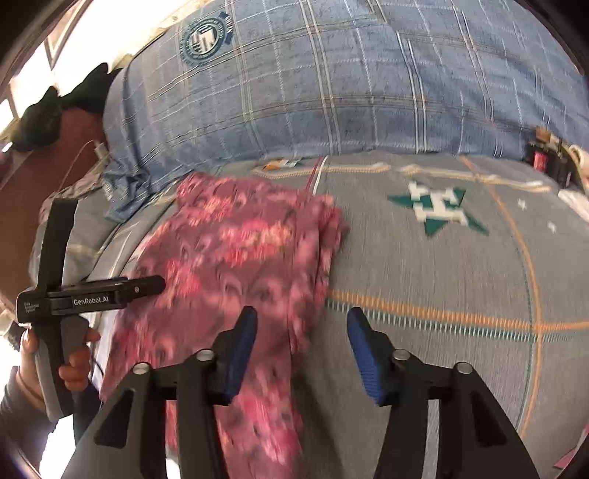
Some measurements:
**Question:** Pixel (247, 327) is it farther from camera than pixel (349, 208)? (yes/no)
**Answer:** no

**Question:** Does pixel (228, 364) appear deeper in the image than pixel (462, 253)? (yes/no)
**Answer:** no

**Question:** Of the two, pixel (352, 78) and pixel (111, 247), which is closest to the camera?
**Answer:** Pretty sure it's pixel (352, 78).

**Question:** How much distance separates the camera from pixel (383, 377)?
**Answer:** Estimated at 67 millimetres.

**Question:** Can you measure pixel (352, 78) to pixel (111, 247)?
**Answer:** Somewhere around 571 millimetres.

